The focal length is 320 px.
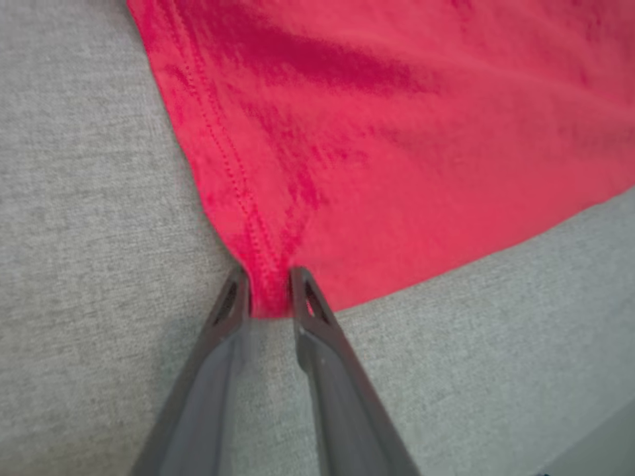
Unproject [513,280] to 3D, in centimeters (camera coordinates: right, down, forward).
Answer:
(9.1, 2.0, 16.1)

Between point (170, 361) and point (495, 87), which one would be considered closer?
point (170, 361)

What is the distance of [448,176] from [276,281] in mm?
80

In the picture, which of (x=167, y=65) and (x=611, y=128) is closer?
(x=167, y=65)

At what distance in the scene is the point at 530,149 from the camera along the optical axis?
14.8 cm

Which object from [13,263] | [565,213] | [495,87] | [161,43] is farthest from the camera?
[565,213]

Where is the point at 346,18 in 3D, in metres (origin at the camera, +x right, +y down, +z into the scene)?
(0.010, -0.079, 0.120)

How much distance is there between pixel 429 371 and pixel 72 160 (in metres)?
0.149

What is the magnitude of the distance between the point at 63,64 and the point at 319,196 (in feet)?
0.320

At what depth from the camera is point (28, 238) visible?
0.084m

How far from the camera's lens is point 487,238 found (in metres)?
0.142

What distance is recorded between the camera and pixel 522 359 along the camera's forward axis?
0.154 meters

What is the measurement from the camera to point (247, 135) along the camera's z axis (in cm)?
11.3

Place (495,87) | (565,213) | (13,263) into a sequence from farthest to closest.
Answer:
(565,213), (495,87), (13,263)

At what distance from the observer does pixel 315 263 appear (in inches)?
4.36

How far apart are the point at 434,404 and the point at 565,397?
0.080 m

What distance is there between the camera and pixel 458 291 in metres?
0.146

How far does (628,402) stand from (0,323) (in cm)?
28.5

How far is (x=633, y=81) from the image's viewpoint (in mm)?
185

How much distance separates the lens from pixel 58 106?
0.096 m

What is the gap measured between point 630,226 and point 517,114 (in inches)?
5.68

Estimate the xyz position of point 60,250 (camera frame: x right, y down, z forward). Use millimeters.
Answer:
(-76, 3, 87)

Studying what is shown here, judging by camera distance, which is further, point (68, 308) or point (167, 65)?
point (167, 65)
